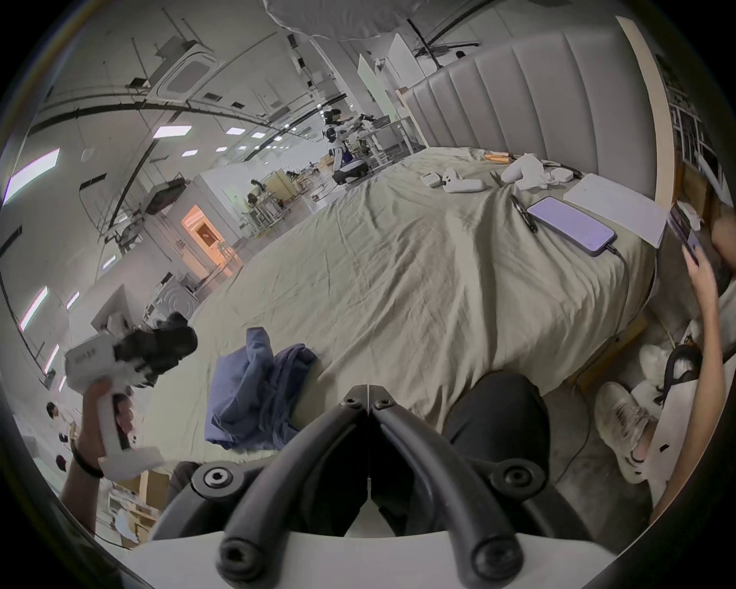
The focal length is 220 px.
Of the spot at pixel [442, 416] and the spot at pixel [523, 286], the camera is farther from the spot at pixel [523, 286].
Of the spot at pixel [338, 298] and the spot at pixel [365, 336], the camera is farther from the spot at pixel [338, 298].
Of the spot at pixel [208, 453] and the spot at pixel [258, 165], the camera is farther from the spot at pixel [258, 165].
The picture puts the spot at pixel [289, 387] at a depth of 29.0 cm.
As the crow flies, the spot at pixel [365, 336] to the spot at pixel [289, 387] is 13.7 cm.
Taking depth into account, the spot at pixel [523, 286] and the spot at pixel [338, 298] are 31.5 cm apart.
